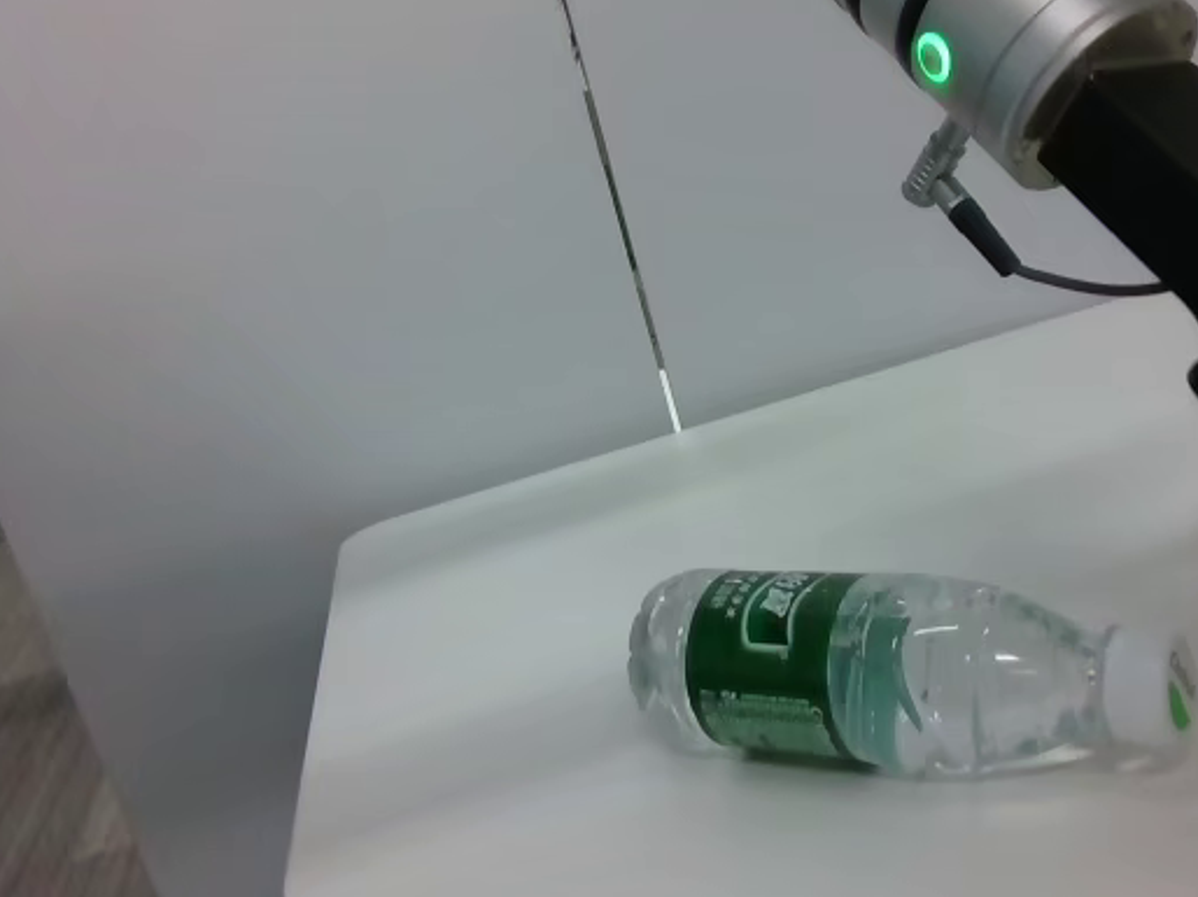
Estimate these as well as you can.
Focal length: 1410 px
Would the bottle at (900, 674) take up less room on the table than the white cap at (1147, 681)? No
At the same distance, could all of the bottle at (900, 674) be captured in a frame sized to just contain the white cap at (1147, 681)? No
Which side should I shove the white cap at (1147, 681) from, right or left, so it slides out of the frame across the closer side edge? Left
In a mirrored copy of this image, which would be further left, the white cap at (1147, 681) or the bottle at (900, 674)? The white cap
